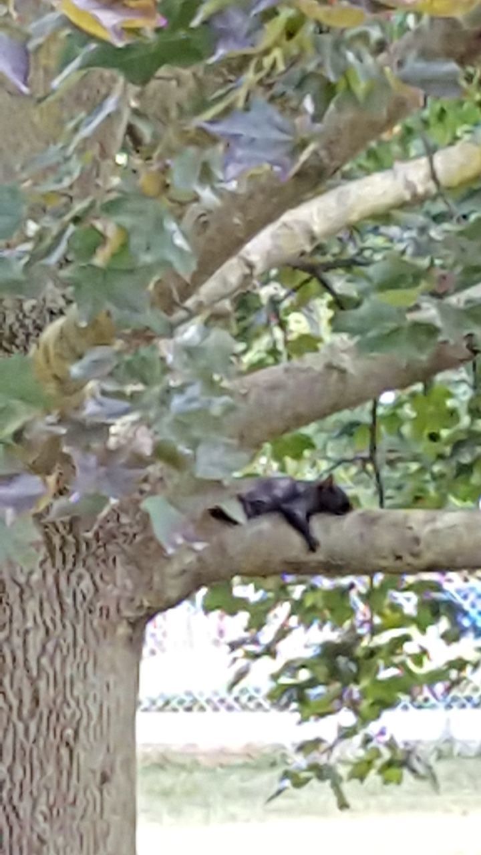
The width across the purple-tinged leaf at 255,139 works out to 0.3 feet.
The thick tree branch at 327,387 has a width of 0.3 feet.
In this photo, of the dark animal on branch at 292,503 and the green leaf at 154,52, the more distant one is the dark animal on branch.
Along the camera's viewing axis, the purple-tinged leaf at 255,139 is 8.0 feet out.
